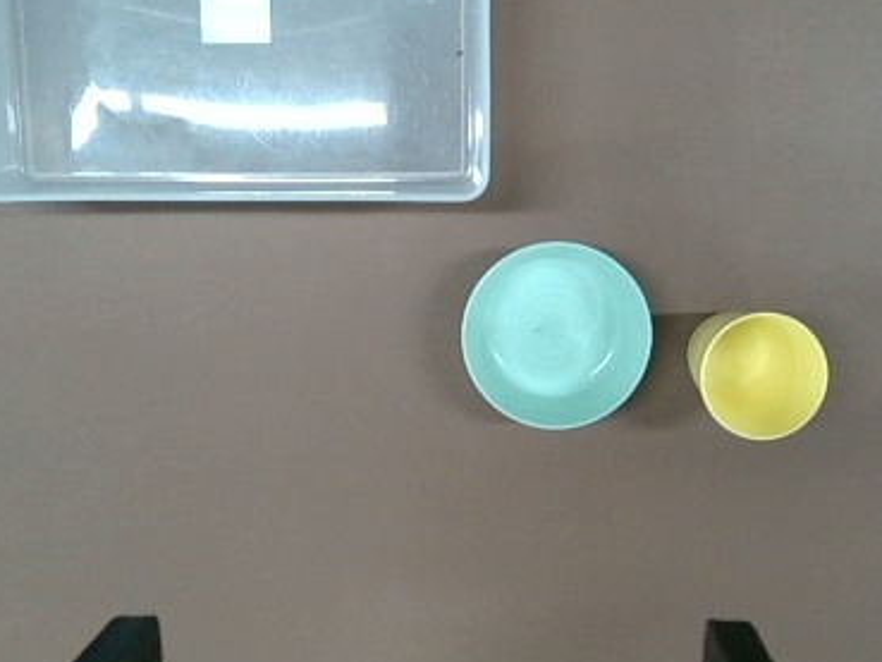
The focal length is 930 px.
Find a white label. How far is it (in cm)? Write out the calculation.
Pixel: (235, 10)
Edges: (201, 15), (268, 15)
Size in pixels = 268 − 201 = 67 px
Real size ≈ 4.3 cm
Distance = focal length × real size / size in pixels = 930 × 4.3 / 67 = 59.7 cm
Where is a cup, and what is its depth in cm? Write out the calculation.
Pixel: (756, 362)
Edges: (694, 377), (828, 377)
Size in pixels = 828 − 694 = 134 px
Real size ≈ 7.9 cm
Distance = focal length × real size / size in pixels = 930 × 7.9 / 134 = 54.8 cm
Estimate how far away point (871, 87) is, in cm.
60.3
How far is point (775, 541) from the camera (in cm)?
64.7
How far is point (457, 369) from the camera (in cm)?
62.9
